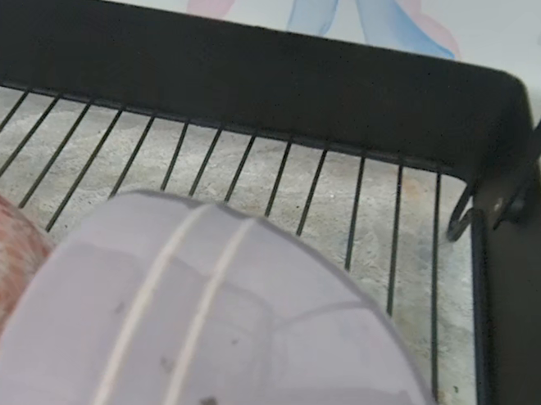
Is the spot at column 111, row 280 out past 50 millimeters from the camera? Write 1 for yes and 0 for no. 1
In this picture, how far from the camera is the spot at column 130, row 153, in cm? 30.1
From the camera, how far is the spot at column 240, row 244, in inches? 3.3
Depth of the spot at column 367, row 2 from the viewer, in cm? 40.9
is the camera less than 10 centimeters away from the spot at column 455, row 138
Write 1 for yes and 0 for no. 0
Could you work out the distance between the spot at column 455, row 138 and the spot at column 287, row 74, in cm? 8.1
